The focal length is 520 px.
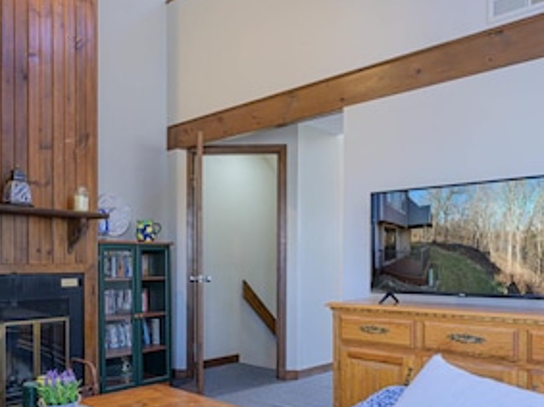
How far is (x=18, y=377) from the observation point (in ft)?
10.3

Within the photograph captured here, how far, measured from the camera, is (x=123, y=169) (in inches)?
183

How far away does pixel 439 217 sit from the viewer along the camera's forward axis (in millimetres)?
3133

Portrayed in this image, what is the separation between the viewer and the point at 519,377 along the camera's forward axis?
252cm

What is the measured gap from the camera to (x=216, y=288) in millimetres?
5508

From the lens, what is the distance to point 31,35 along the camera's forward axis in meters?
3.46

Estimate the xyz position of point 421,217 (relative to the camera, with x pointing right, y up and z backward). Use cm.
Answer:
(84, -10, -319)

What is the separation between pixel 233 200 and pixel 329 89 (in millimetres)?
2196

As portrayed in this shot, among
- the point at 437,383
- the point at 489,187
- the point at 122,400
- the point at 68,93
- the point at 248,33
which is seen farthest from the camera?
the point at 248,33

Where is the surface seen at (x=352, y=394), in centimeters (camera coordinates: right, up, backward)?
(45, -111, -300)

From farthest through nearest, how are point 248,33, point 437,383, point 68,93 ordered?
point 248,33, point 68,93, point 437,383

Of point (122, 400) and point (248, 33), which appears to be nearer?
point (122, 400)

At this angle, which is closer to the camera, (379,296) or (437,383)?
(437,383)

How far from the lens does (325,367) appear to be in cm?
520

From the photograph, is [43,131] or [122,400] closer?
[122,400]

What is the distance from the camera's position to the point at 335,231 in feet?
18.1

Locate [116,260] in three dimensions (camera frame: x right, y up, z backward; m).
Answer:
(-1.31, -0.47, -4.16)

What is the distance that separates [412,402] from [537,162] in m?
2.07

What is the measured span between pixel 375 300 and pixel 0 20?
119 inches

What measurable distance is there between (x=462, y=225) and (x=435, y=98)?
80 cm

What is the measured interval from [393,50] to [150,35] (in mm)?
2443

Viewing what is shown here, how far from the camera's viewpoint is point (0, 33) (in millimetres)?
3293

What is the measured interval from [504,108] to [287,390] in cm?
269
